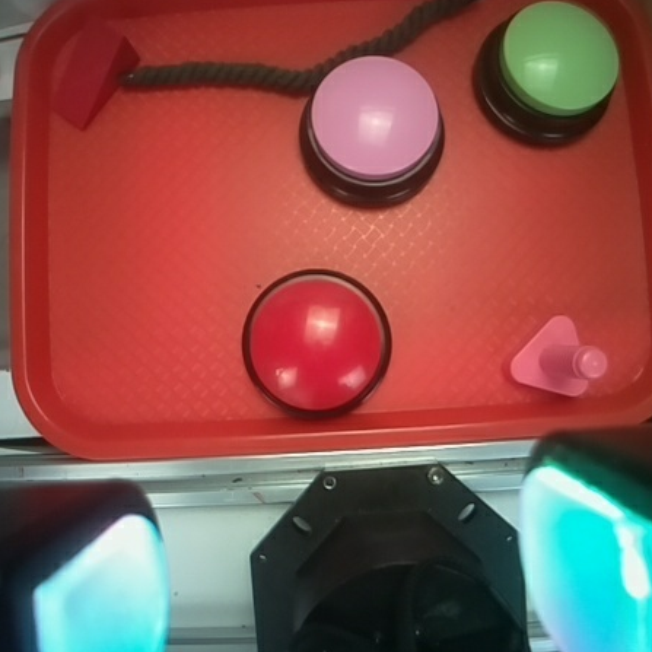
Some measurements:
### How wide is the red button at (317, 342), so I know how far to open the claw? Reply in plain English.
0.080 m wide.

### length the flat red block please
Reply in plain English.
Around 0.062 m long.

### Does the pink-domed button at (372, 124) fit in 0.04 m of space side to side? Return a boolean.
false

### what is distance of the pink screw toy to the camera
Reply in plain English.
The camera is 0.265 m from the pink screw toy.

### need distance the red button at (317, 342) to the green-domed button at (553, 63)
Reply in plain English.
Close to 0.209 m.

